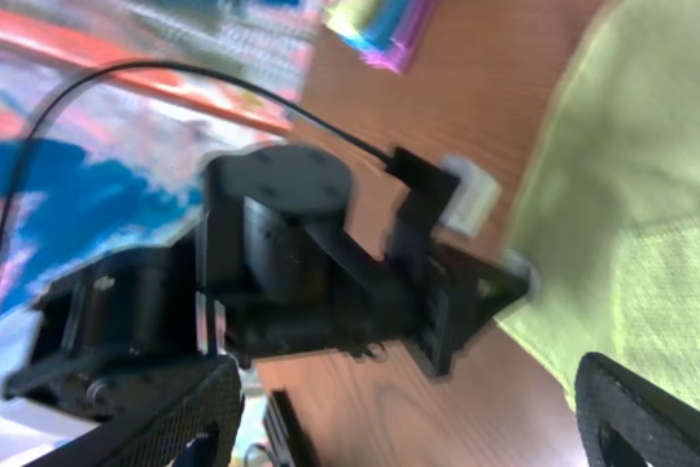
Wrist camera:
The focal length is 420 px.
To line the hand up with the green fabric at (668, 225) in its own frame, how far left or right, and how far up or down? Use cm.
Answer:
right by 15.3, down by 2.6
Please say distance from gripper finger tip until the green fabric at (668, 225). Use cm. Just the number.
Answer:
21.7
